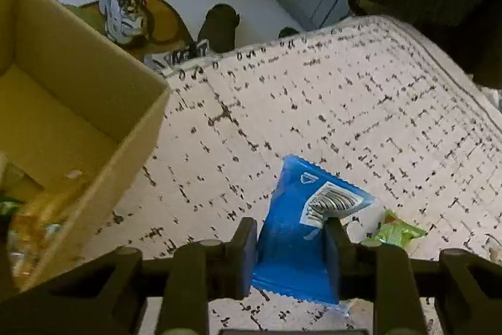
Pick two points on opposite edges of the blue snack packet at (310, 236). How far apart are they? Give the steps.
Actual size: about 4.8 cm
Opposite edges: (290, 296), (332, 174)
Size in pixels = sqrt((332 - 290)^2 + (296 - 174)^2) = 129 px
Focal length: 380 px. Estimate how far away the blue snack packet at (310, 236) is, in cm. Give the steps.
Depth = focal length * actual size / size in pixels = 380 * 4.8 / 129 = 14.1 cm
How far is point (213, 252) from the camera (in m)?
0.10
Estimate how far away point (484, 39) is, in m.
0.56
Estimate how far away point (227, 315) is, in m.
0.24
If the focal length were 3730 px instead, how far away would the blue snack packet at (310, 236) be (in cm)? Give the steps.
Depth = focal length * actual size / size in pixels = 3730 * 4.8 / 129 = 138.8 cm
